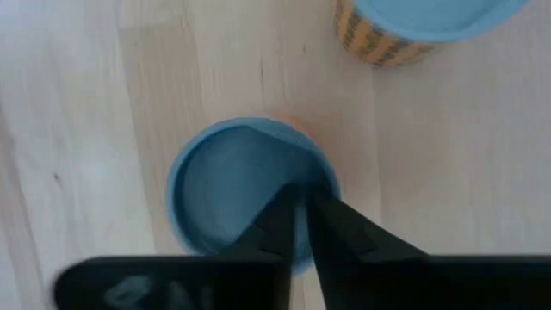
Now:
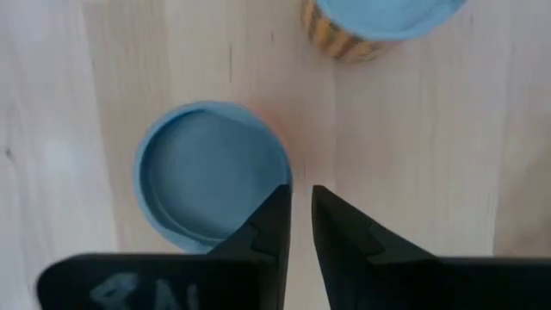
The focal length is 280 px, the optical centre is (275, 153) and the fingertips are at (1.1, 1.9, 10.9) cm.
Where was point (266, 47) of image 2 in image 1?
[300, 59]
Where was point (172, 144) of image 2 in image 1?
[207, 162]
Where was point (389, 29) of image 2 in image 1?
[438, 30]
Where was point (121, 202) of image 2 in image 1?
[157, 219]
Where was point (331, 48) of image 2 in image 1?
[370, 55]
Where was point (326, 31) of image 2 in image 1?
[367, 37]
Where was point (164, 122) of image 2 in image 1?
[198, 141]
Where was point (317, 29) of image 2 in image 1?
[355, 37]
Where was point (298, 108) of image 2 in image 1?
[336, 118]
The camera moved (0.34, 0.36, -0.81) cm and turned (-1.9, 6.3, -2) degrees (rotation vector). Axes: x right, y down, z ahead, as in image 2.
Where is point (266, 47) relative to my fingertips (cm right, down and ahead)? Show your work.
Same point in image 1: (300, 59)
Lens distortion: small
With the camera's turn undone = (300, 59) rotated by (1.9, -6.3, 2) degrees = (273, 49)
Parallax in x = 273 − 266 = 7 px, too small to triangulate
Depth ≈ 15.3 cm
Right of the camera = (x − centre x) × depth / focal length = (266 − 275) × 15.3 / 280 = -0.5 cm
Down from the camera = (y − centre y) × depth / focal length = (47 − 153) × 15.3 / 280 = -5.8 cm
Offset = (right, down, depth) − fingertips = (-0.5, -5.8, 15.3) − (1.1, 1.9, 10.9) = (-1.6, -7.7, 4.4) cm
Would the fingertips close on that exact spot? no
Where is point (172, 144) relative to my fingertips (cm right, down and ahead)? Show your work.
Same point in image 1: (207, 162)
Lens distortion: small
With the camera's turn undone = (207, 162) rotated by (1.9, -6.3, 2) degrees = (173, 150)
Parallax in y = 150 − 144 = 6 px, too small to triangulate
Depth ≈ 12.0 cm
Right of the camera = (x − centre x) × depth / focal length = (172 − 275) × 12.0 / 280 = -4.4 cm
Down from the camera = (y − centre y) × depth / focal length = (144 − 153) × 12.0 / 280 = -0.4 cm
Offset = (right, down, depth) − fingertips = (-4.4, -0.4, 12.0) − (1.1, 1.9, 10.9) = (-5.5, -2.3, 1.1) cm
Would the fingertips close on that exact spot? no
